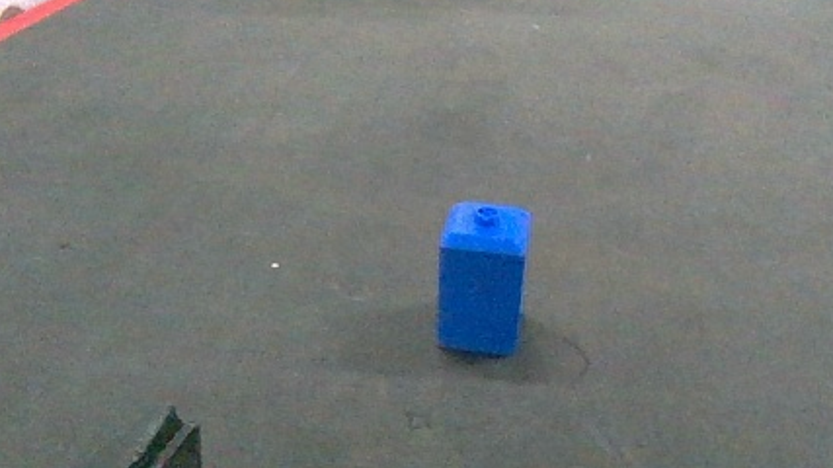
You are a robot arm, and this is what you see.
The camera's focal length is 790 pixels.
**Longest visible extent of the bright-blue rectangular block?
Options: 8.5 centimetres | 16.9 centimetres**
8.5 centimetres

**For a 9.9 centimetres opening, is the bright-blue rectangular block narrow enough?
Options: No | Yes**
Yes

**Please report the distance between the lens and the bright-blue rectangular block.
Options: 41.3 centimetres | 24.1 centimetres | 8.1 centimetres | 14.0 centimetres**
41.3 centimetres

